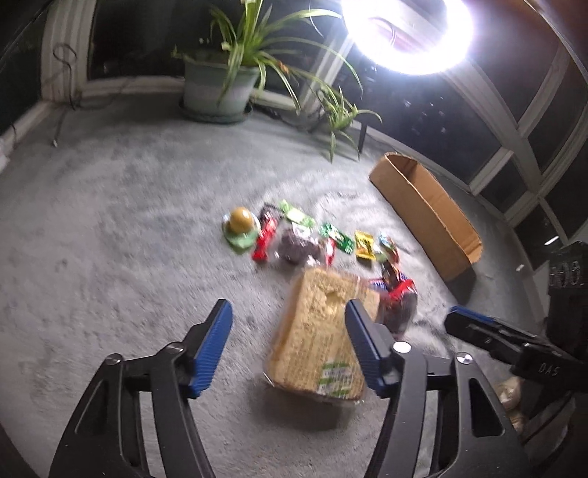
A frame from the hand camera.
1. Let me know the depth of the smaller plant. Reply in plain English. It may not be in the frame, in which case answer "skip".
It's 37.8 cm away.
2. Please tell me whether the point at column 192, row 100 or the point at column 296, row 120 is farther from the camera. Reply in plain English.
Probably the point at column 296, row 120.
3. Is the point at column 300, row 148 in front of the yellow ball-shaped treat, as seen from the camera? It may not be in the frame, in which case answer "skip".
no
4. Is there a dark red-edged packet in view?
yes
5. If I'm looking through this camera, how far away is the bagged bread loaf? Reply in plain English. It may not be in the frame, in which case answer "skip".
About 16.7 cm from the camera.
